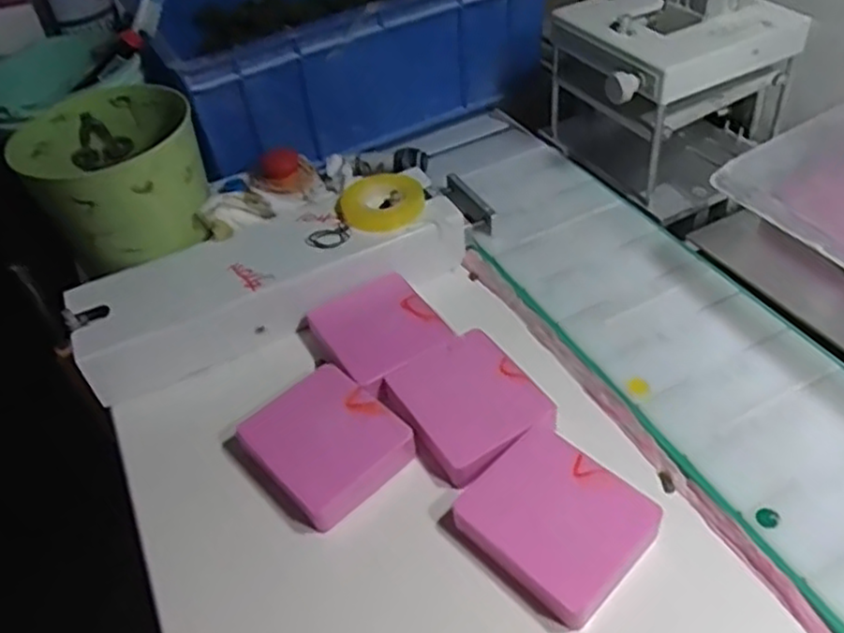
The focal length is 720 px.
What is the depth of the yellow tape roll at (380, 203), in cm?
49.6
